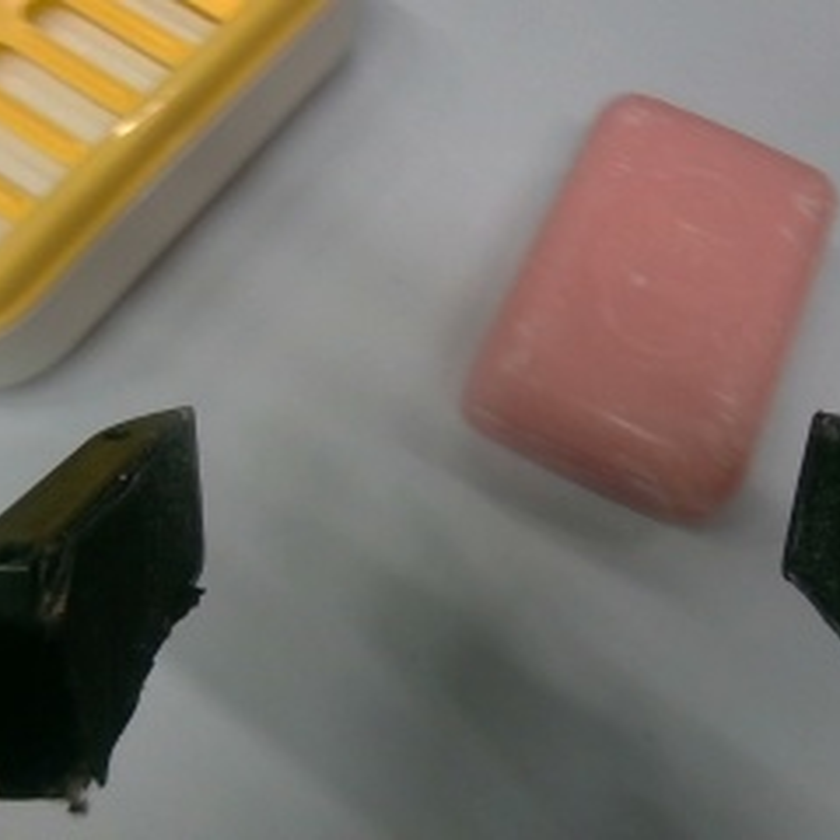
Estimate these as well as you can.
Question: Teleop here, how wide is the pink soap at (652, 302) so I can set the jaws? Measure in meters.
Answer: 0.052 meters

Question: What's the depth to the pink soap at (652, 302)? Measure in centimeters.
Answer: 14.0 centimeters

